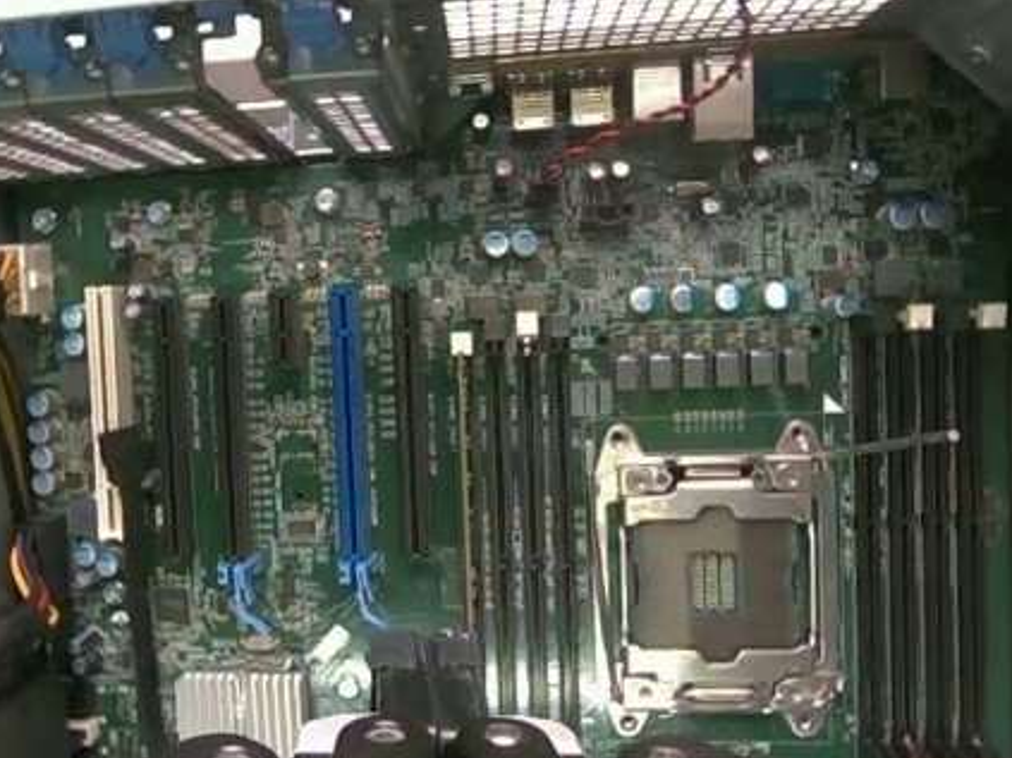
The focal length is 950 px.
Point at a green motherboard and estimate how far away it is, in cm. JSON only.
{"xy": [395, 371], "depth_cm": 30.8}
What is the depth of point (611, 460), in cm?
30.5
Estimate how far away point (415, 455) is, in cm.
30.9
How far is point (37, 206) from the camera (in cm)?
32.8
